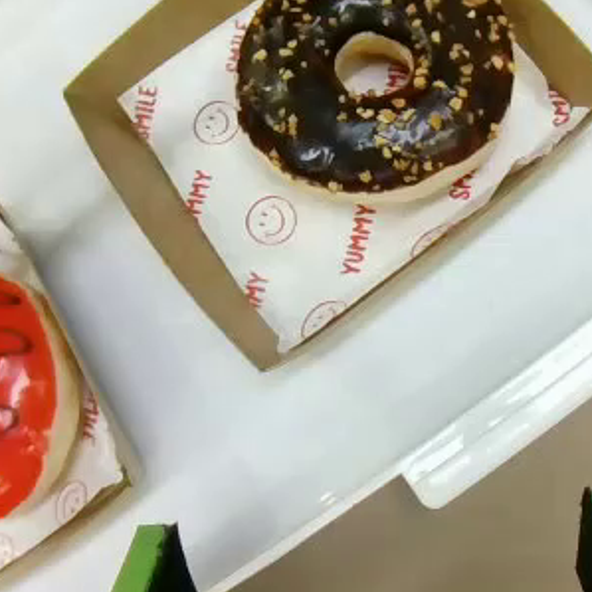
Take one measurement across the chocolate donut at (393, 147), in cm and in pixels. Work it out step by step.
True size ≈ 8.7 cm
Edges: (238, 77), (511, 77)
Apparent size = 511 - 238 = 273 px
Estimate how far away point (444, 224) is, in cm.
23.1
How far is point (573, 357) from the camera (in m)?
0.21
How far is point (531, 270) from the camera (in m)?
0.23
